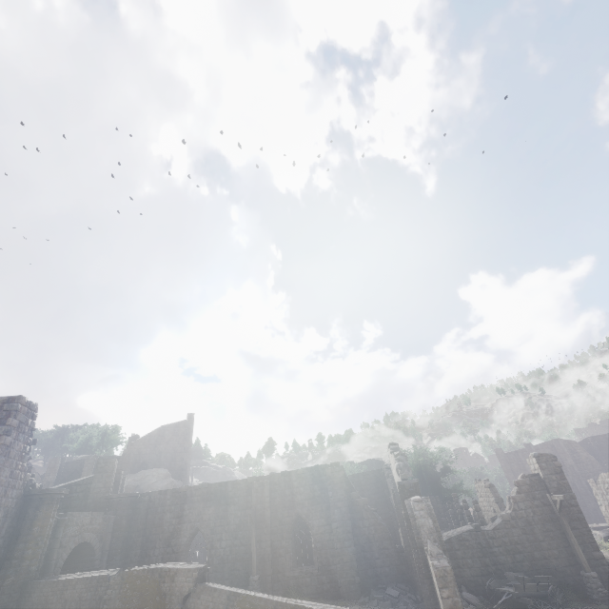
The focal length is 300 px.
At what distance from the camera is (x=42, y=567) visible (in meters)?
16.5

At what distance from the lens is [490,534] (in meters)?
19.0

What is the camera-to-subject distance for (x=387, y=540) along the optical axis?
65.0 ft

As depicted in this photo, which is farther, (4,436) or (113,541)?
(113,541)

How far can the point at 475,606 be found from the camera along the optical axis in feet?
52.7

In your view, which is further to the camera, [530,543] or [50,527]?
[530,543]

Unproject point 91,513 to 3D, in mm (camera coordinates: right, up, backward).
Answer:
(-14220, -13965, -20359)

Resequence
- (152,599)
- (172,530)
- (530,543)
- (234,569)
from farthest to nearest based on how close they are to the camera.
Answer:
(172,530) > (234,569) > (530,543) > (152,599)

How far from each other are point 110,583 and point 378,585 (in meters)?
14.6

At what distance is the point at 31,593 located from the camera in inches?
583

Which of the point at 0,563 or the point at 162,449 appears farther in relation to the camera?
the point at 162,449

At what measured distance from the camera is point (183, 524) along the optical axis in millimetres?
22312

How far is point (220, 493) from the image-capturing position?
23031mm

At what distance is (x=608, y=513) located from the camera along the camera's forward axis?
31.1m

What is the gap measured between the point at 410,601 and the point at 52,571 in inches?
781

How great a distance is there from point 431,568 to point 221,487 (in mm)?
17274

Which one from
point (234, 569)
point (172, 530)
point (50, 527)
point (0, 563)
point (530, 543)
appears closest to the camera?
point (0, 563)

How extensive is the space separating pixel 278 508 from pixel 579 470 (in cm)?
5550

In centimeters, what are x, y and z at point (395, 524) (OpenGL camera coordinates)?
(821, -1991, -2752)

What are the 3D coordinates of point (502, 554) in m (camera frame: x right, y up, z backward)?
(12.02, -15.14, -18.45)

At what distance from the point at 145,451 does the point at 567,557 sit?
5648 cm

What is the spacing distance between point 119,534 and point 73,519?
175 inches

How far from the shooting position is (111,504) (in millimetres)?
22625
